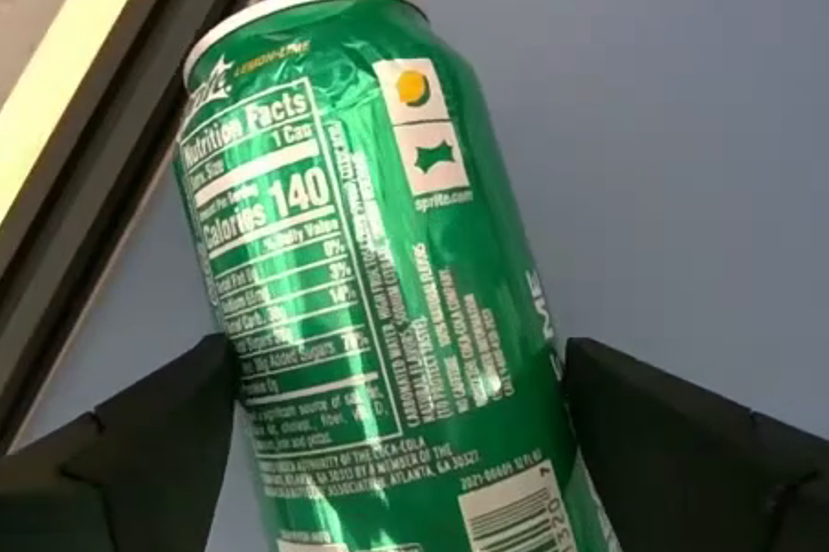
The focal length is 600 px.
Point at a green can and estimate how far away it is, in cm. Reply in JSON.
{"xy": [364, 246], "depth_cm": 9.3}
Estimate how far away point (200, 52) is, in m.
0.11
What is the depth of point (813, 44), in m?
0.13
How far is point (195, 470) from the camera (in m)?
0.09
